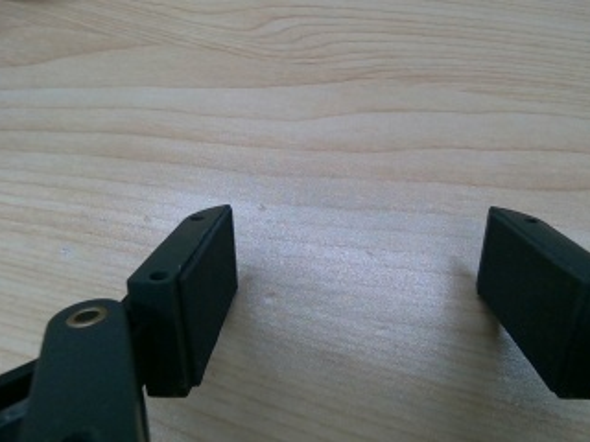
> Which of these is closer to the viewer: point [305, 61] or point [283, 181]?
Point [283, 181]
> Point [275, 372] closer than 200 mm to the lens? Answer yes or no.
Yes
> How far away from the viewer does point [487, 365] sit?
About 90 mm
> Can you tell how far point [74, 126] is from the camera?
About 136 mm
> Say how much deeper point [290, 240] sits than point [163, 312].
About 46 mm
